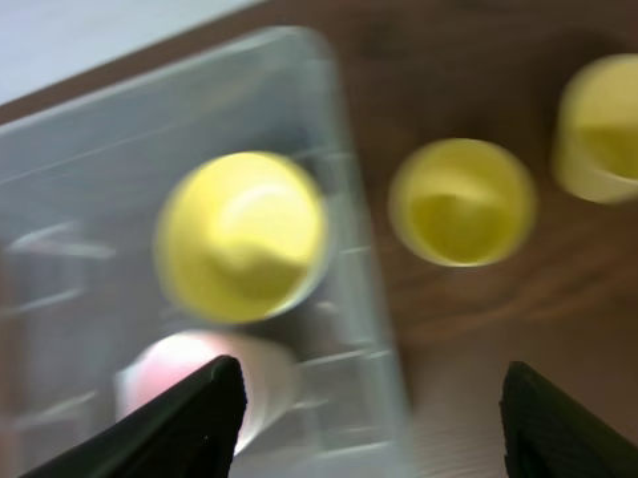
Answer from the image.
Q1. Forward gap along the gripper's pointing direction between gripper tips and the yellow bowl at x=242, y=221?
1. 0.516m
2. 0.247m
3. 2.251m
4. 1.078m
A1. 2. 0.247m

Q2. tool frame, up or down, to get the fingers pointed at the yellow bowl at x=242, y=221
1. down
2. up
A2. 1. down

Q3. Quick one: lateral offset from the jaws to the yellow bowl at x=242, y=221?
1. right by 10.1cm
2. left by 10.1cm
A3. 2. left by 10.1cm

